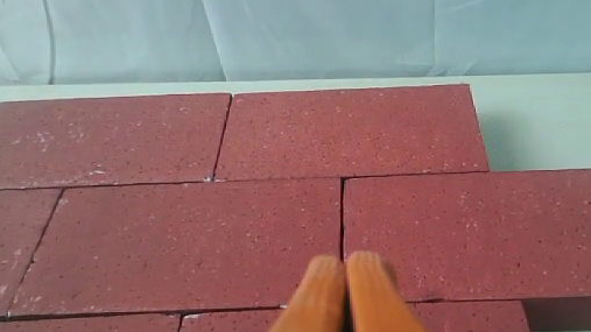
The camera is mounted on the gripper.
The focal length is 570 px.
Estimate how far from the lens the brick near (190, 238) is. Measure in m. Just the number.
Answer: 0.453
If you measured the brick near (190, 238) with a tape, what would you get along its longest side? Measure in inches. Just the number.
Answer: 9.3
